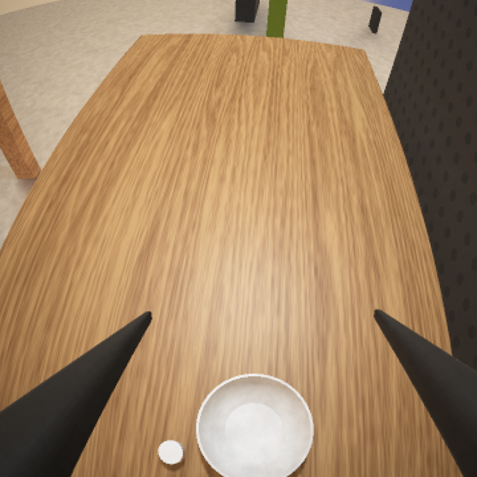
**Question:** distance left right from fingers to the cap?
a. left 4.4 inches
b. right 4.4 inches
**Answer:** a

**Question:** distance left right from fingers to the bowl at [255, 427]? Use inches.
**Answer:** left 0.5 inches

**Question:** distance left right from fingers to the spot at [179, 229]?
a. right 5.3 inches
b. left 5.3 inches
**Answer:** b

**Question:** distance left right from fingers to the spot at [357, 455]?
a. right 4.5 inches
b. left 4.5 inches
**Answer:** a

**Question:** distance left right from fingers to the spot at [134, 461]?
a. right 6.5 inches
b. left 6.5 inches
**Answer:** b

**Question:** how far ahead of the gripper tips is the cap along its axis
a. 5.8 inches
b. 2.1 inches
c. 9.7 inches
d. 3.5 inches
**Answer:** a

